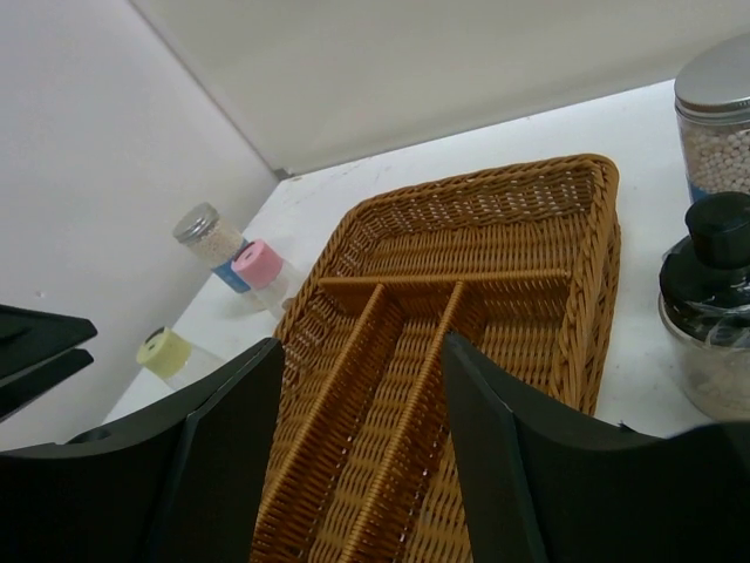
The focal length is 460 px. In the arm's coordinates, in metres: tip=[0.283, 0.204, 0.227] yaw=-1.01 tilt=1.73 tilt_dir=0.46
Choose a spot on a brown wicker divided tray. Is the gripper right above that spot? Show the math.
Brown wicker divided tray: pixel (500, 257)
Spot straight below the gripper: (556, 549)
Error right in the picture ~ 0.029 m (measured parallel to the ground, though from here the point appears left of the landing spot)
Error up in the picture ~ 0.239 m
Picture right, in the arm's axes = (cos(yaw), sin(yaw)) = (cos(-1.01), sin(-1.01)) = (0.532, -0.847)
Picture up, in the arm's axes = (-sin(yaw), cos(yaw)) = (0.847, 0.532)
Move = error right * picture right + error up * picture up = 0.029 * (0.532, -0.847) + 0.239 * (0.847, 0.532) = (0.218, 0.103) m
New position = tip + move = (0.283, 0.204) + (0.218, 0.103) = (0.501, 0.307) m
Length of the move = sqrt(0.218**2 + 0.103**2) = 0.241 m
Lined up (within 0.02 m)? 0.241 >= 0.02, so no
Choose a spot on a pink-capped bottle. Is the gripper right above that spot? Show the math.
Pink-capped bottle: pixel (274, 280)
Spot straight below the gripper: (556, 549)
Error right in the picture ~ -0.195 m
Error up in the picture ~ 0.285 m
Picture right, in the arm's axes = (cos(yaw), sin(yaw)) = (cos(-1.01), sin(-1.01)) = (0.532, -0.847)
Picture up, in the arm's axes = (-sin(yaw), cos(yaw)) = (0.847, 0.532)
Move = error right * picture right + error up * picture up = -0.195 * (0.532, -0.847) + 0.285 * (0.847, 0.532) = (0.138, 0.317) m
New position = tip + move = (0.283, 0.204) + (0.138, 0.317) = (0.421, 0.521) m
Length of the move = sqrt(0.138**2 + 0.317**2) = 0.346 m
Lined up (within 0.02 m)? 0.346 >= 0.02, so no
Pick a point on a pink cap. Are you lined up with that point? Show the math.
Pink cap: pixel (256, 264)
Spot straight below the gripper: (556, 549)
Error right in the picture ~ -0.197 m
Error up in the picture ~ 0.286 m
Picture right, in the arm's axes = (cos(yaw), sin(yaw)) = (cos(-1.01), sin(-1.01)) = (0.532, -0.847)
Picture up, in the arm's axes = (-sin(yaw), cos(yaw)) = (0.847, 0.532)
Move = error right * picture right + error up * picture up = -0.197 * (0.532, -0.847) + 0.286 * (0.847, 0.532) = (0.137, 0.319) m
New position = tip + move = (0.283, 0.204) + (0.137, 0.319) = (0.420, 0.523) m
Length of the move = sqrt(0.137**2 + 0.319**2) = 0.347 m
Lined up (within 0.02 m)? 0.347 >= 0.02, so no
